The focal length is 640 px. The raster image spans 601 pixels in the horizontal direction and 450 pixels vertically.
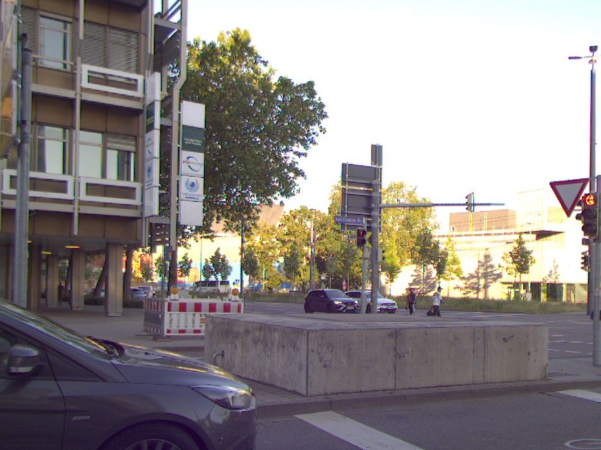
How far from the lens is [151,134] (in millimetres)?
24255

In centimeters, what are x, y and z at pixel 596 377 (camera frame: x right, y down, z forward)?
(433, 214, 892)

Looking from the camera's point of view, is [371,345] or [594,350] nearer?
[371,345]

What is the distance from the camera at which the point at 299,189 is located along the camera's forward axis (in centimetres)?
3471

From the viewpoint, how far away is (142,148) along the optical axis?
990 inches

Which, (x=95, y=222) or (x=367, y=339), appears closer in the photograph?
(x=367, y=339)

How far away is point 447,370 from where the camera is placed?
8.15m

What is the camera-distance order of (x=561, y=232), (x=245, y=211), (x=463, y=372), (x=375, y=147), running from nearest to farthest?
(x=463, y=372), (x=375, y=147), (x=245, y=211), (x=561, y=232)

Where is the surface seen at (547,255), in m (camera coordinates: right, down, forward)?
(29.83, 3.48, 75.13)

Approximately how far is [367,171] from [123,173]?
10766 mm

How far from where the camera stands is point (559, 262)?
250 ft

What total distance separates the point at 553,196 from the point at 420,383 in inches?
260

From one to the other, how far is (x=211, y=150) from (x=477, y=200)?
2002cm

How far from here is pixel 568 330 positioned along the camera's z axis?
72.6 ft

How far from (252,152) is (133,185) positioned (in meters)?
10.4

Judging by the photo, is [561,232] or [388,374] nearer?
[388,374]

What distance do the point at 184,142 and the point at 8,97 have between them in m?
20.2

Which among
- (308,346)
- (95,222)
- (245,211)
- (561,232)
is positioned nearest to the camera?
(308,346)

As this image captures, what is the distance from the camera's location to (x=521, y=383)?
826 cm

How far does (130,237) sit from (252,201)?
22449 mm

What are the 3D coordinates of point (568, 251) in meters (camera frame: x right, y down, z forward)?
(33.22, 3.12, 76.86)

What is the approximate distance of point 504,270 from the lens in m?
72.0

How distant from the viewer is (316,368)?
725 cm
